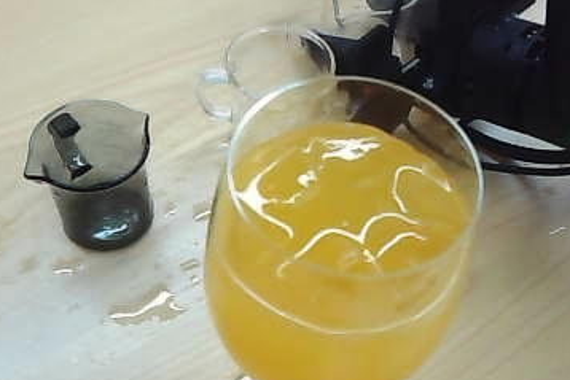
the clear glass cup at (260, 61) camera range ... 48 centimeters
